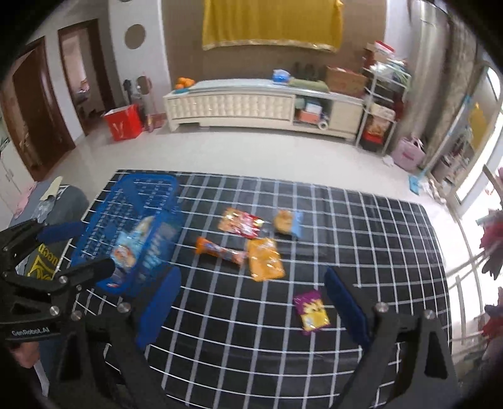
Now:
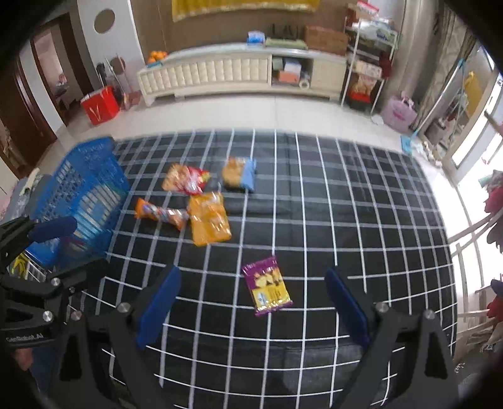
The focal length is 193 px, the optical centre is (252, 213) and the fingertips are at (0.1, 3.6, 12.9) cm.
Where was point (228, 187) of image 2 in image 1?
[279, 234]
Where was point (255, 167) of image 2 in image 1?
[301, 219]
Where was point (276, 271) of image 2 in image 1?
[319, 301]
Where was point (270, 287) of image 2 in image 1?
[315, 313]
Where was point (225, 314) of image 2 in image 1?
[279, 334]
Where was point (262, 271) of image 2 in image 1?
[309, 301]
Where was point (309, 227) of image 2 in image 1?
[342, 268]
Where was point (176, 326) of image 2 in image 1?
[237, 346]
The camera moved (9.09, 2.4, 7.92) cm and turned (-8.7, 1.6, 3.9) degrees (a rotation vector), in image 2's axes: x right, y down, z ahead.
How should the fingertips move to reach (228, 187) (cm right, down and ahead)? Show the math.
Match in image 1: (279, 234)
Lens distortion: small
With the camera's turn undone = (279, 234) rotated by (8.7, -1.6, -3.9) degrees = (274, 203)
Parallax in x = 274 − 228 = 46 px
Pixels from centre = 274 − 252 = 22 px
Depth = (focal length × move right − pixels from centre × move ahead) / parallax = (193 × 9.09 − 22 × 7.92) / 46 = (1754.37 − 174.24) / 46 = 1580.13 / 46 = 34.4 cm
Right of the camera = (x − centre x) × depth / focal length = (228 − 252) × 34.4 / 193 = -4.3 cm
Down from the camera = (y − centre y) × depth / focal length = (187 − 213) × 34.4 / 193 = -4.6 cm
From the fingertips = (right, down, depth) − fingertips = (-4.3, -4.6, 34.4) − (0.1, 3.6, 12.9) = (-4.4, -8.2, 21.5) cm
Would closing now pinch that exact spot? no
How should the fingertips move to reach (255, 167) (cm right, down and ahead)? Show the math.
Match in image 1: (301, 219)
Lens distortion: small
With the camera's turn undone = (301, 219) rotated by (8.7, -1.6, -3.9) degrees = (295, 186)
Parallax in x = 295 − 255 = 40 px
Pixels from centre = 295 − 252 = 43 px
Depth = (focal length × move right − pixels from centre × move ahead) / parallax = (193 × 9.09 − 43 × 7.92) / 40 = (1754.37 − 340.56) / 40 = 1413.81 / 40 = 35.3 cm
Right of the camera = (x − centre x) × depth / focal length = (255 − 252) × 35.3 / 193 = 0.5 cm
Down from the camera = (y − centre y) × depth / focal length = (167 − 213) × 35.3 / 193 = -8.4 cm
From the fingertips = (right, down, depth) − fingertips = (0.5, -8.4, 35.3) − (0.1, 3.6, 12.9) = (0.4, -12.0, 22.4) cm
Would closing now pinch that exact spot? no
